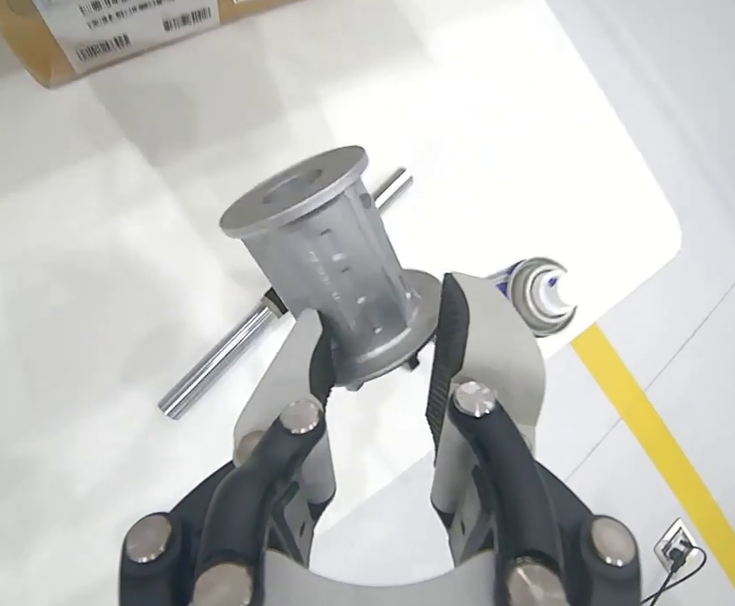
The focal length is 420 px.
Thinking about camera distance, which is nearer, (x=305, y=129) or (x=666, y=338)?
(x=305, y=129)

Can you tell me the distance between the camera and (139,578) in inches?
2.69

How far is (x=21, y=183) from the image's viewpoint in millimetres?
263

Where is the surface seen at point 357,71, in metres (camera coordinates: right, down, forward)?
(-0.010, -0.174, 0.315)

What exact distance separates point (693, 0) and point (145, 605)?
81.46 inches

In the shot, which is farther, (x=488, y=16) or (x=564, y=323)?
(x=488, y=16)

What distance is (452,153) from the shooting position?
0.323 meters

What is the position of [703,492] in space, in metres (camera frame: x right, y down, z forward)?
(0.912, 0.527, 1.063)

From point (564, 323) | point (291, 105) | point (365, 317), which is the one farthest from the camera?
point (291, 105)

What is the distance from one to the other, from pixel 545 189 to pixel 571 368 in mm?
811

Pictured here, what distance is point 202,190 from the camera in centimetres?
28.4

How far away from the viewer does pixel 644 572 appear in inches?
38.60

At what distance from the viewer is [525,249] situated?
1.069 feet

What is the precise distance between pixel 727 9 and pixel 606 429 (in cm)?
166.1

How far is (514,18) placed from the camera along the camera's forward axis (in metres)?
0.351

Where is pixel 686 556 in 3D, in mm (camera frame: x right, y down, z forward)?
(827, 670, 1015)

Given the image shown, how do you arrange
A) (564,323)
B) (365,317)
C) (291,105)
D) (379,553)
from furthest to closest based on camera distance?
(379,553) → (291,105) → (564,323) → (365,317)

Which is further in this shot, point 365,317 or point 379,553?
point 379,553

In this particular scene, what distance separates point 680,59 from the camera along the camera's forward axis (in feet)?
4.088

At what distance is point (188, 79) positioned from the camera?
0.289 metres

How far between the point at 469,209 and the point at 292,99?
154mm

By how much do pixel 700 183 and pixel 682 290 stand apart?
371mm

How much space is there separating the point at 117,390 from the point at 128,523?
0.077 metres
